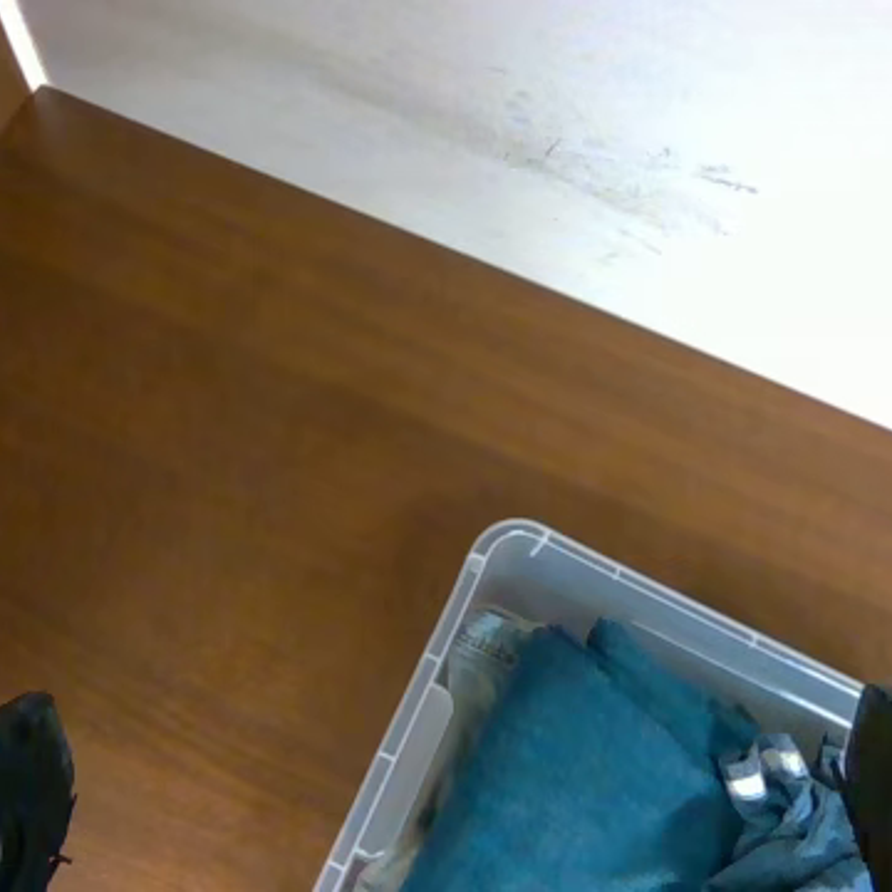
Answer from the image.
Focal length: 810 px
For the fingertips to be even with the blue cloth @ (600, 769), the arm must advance 22.7 cm.
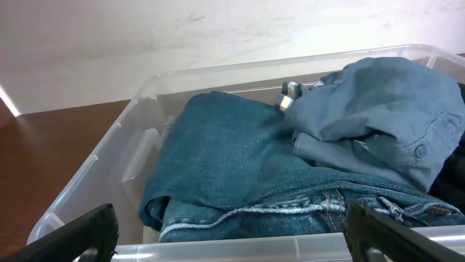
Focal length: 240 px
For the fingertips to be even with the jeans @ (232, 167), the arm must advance 11.3 cm.
